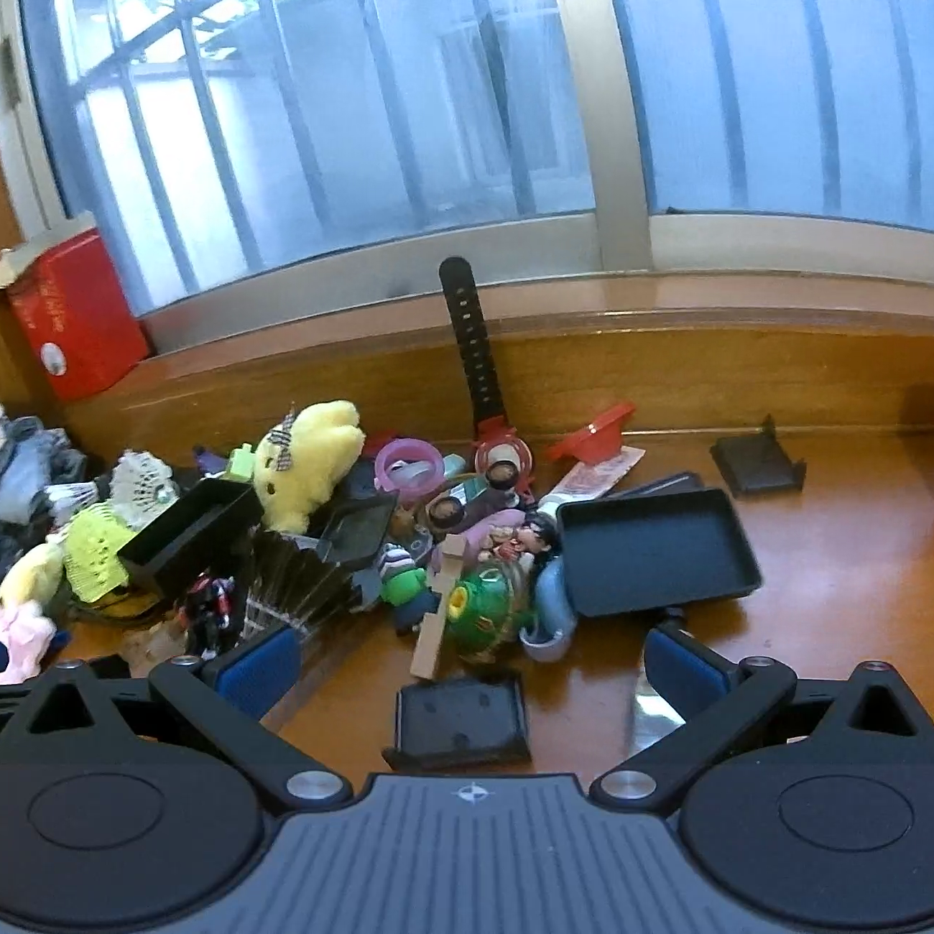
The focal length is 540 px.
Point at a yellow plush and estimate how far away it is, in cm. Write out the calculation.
Location: (322, 439)
Endpoints: (264, 511), (344, 401)
Apparent span = sqrt((344 - 264)^2 + (511 - 401)^2) = 136 px
Physical span ≈ 9.2 cm
Distance = focal length * physical span / apparent span = 540 * 9.2 / 136 = 36.5 cm
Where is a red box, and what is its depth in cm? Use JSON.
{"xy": [62, 287], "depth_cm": 43.6}
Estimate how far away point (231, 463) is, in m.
0.36
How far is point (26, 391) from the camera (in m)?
0.50
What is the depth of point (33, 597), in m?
0.33
